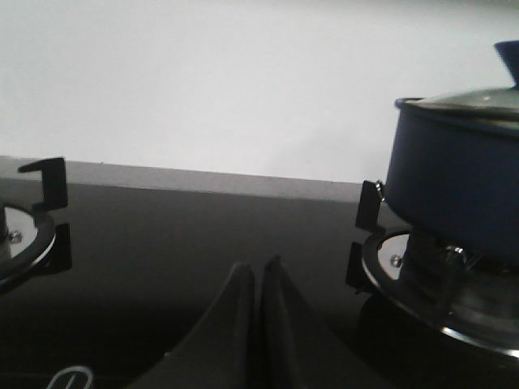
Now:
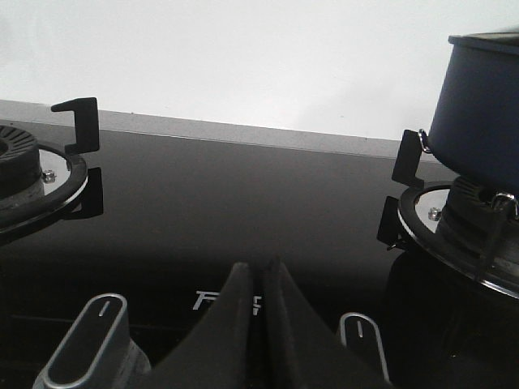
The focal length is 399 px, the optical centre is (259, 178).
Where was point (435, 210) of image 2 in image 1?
[396, 257]
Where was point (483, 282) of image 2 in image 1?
[441, 329]
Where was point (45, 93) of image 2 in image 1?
[12, 145]
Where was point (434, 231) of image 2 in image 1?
[396, 278]
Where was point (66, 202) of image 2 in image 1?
[33, 263]
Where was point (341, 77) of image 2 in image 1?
[306, 125]
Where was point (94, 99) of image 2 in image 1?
[61, 159]
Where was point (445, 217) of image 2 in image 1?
[406, 263]
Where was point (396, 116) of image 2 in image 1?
[358, 161]
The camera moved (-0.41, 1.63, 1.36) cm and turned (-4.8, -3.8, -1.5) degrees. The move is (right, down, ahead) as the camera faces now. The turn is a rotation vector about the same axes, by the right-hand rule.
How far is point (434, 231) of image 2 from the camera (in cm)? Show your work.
Same point in image 1: (396, 278)
Lens distortion: small
Corrected for the turn = (396, 278) rotated by (4.8, 3.8, 1.5) degrees = (421, 249)
Shift in y = 249 − 231 = 18 px
Pixels from centre = 249 − 178 = 71 px
Depth = (focal length × move down − pixels from centre × move ahead) / shift = (399 × 1.63 − 71 × 1.36) / 18 = (650.37 − 96.56) / 18 = 553.81 / 18 = 30.8 cm
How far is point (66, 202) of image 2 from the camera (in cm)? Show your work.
Same point in image 1: (33, 263)
Lens distortion: small
Corrected for the turn = (33, 263) rotated by (4.8, 3.8, 1.5) degrees = (68, 221)
Shift in y = 221 − 202 = 19 px
Pixels from centre = 221 − 178 = 43 px
Depth = (focal length × move down − pixels from centre × move ahead) / shift = (399 × 1.63 − 43 × 1.36) / 19 = (650.37 − 58.48) / 19 = 591.89 / 19 = 31.2 cm
